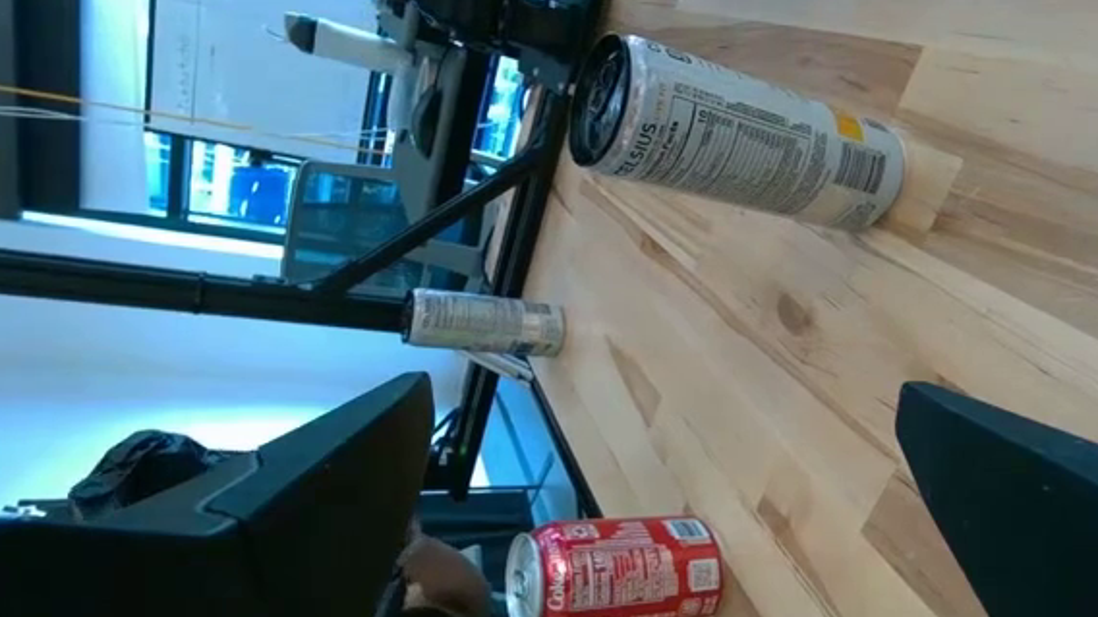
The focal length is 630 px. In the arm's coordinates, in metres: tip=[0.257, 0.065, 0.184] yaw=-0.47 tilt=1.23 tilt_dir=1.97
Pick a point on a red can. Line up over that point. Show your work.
Red can: at (611, 577)
Where the gripper would land: right of the image
Error right in the image ≈ -0.249 m
Error up in the image ≈ -0.062 m
Image right, in the arm's axes = (cos(yaw), sin(yaw)) = (cos(-0.47), sin(-0.47)) = (0.892, -0.453)
Image up, in the arm's axes = (-sin(yaw), cos(yaw)) = (0.453, 0.892)
Move = error right * image right + error up * image up = -0.249 * (0.892, -0.453) + (-0.062) * (0.453, 0.892) = (-0.250, 0.057) m
Goal = tip + move = (0.257, 0.065) + (-0.250, 0.057) = (0.007, 0.122) m
Distance to move = sqrt((-0.250)^2 + 0.057^2) = 0.256 m
Lined up before the move (within 0.02 m)? 0.256 >= 0.02, so no
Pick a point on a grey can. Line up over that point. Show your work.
Grey can: at (689, 128)
Where the gripper would land: right of the image
Error right in the image ≈ -0.092 m
Error up in the image ≈ 0.124 m
Image right, in the arm's axes = (cos(yaw), sin(yaw)) = (cos(-0.47), sin(-0.47)) = (0.892, -0.453)
Image up, in the arm's axes = (-sin(yaw), cos(yaw)) = (0.453, 0.892)
Move = error right * image right + error up * image up = -0.092 * (0.892, -0.453) + 0.124 * (0.453, 0.892) = (-0.026, 0.152) m
Goal = tip + move = (0.257, 0.065) + (-0.026, 0.152) = (0.231, 0.217) m
Distance to move = sqrt((-0.026)^2 + 0.152^2) = 0.154 m
Lined up before the move (within 0.02 m)? 0.154 >= 0.02, so no
